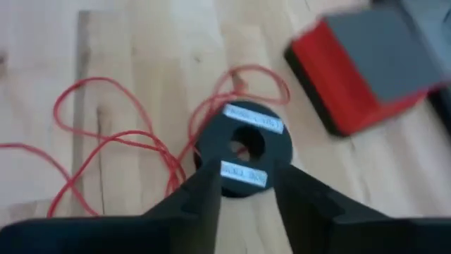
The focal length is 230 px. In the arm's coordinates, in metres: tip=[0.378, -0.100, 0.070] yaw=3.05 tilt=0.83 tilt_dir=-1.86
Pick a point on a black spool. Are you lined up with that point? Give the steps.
Black spool: pixel (246, 123)
Going straight down, the gripper lands at: (231, 183)
Error right in the image ≈ 0.011 m
Error up in the image ≈ 0.042 m
Image right, in the arm's axes = (cos(yaw), sin(yaw)) = (cos(3.05), sin(3.05)) = (-0.996, 0.091)
Image up, in the arm's axes = (-sin(yaw), cos(yaw)) = (-0.091, -0.996)
Move = error right × image right + error up × image up = 0.011 × (-0.996, 0.091) + 0.042 × (-0.091, -0.996) = (-0.015, -0.041) m
New position = tip + move = (0.378, -0.100) + (-0.015, -0.041) = (0.363, -0.141) m
Length of the move = √((-0.015)² + (-0.041)²) = 0.044 m
Lined up (within 0.02 m)? 0.044 ≥ 0.02, so no
